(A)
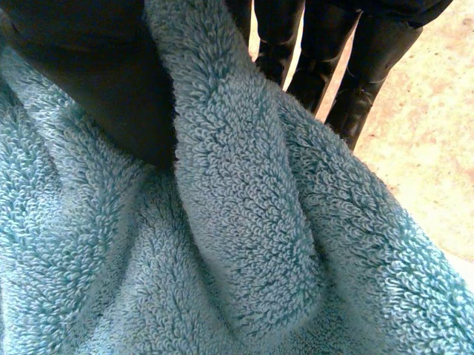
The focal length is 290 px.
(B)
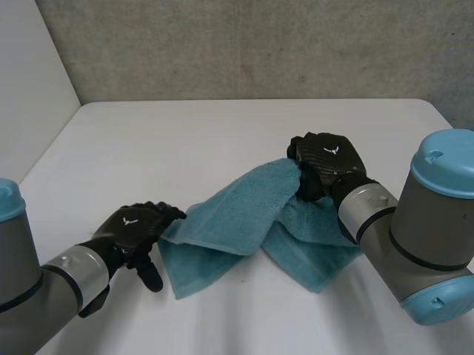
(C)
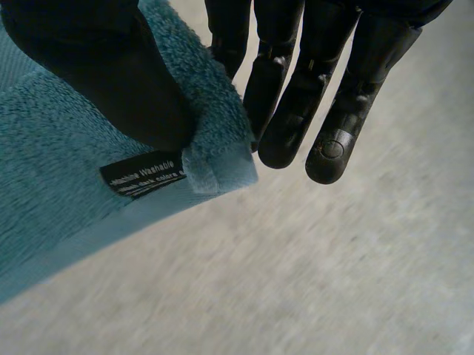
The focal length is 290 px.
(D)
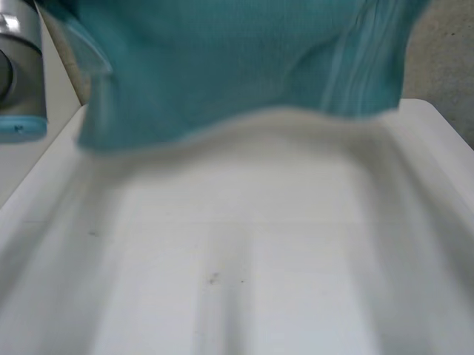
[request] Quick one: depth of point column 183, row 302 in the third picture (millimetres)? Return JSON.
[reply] {"value_mm": 540}
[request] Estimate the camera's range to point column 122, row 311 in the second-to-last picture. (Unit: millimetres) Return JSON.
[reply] {"value_mm": 505}
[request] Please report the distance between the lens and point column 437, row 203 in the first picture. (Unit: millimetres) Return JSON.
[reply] {"value_mm": 567}
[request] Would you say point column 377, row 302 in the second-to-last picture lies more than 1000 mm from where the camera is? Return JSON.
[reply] {"value": false}
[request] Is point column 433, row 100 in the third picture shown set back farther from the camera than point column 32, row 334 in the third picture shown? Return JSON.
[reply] {"value": true}
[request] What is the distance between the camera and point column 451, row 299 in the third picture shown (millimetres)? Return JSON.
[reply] {"value_mm": 774}
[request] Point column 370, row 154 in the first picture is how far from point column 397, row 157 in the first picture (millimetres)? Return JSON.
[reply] {"value_mm": 50}
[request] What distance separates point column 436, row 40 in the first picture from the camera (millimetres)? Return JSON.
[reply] {"value_mm": 534}
